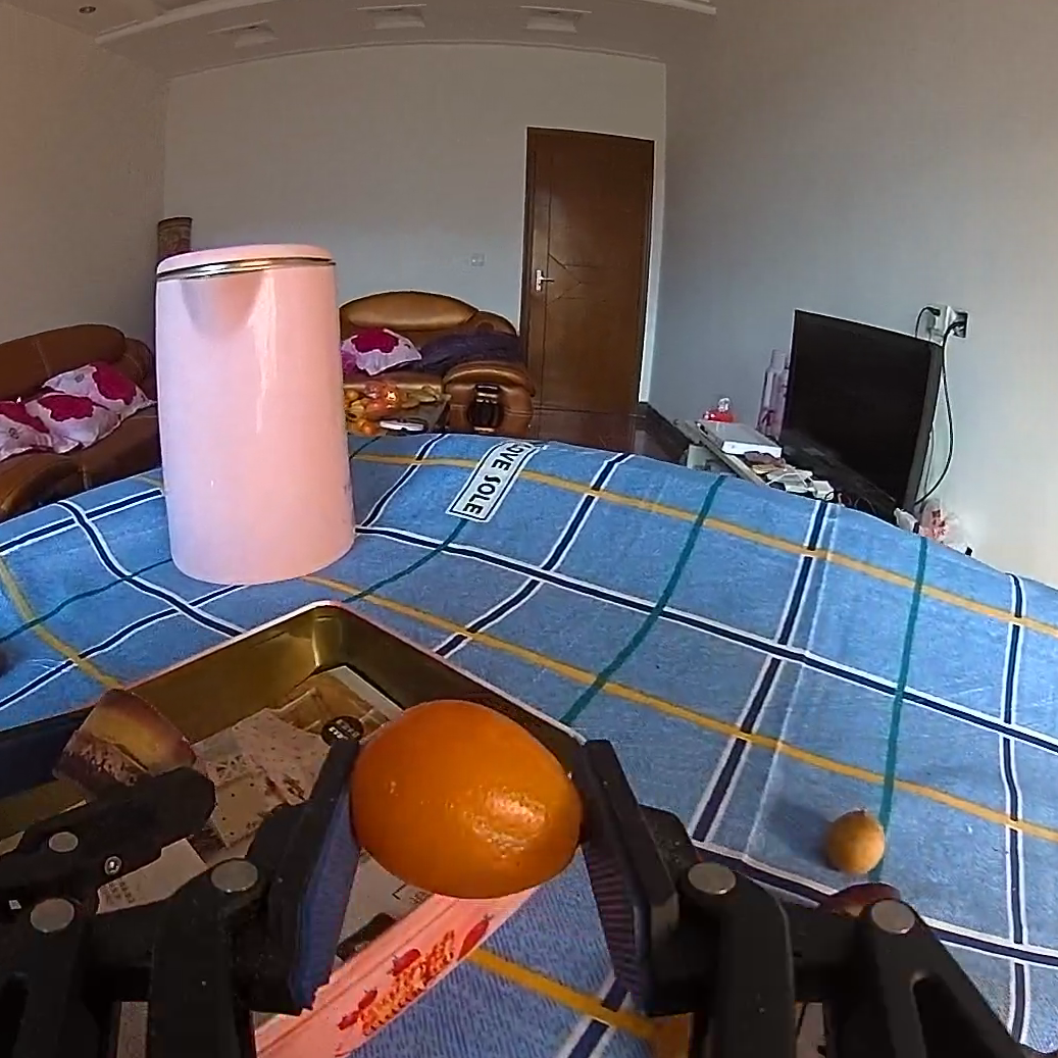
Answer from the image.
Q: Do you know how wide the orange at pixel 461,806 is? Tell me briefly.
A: Close to 0.039 m.
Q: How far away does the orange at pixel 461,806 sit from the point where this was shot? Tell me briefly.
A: 0.094 m or so.
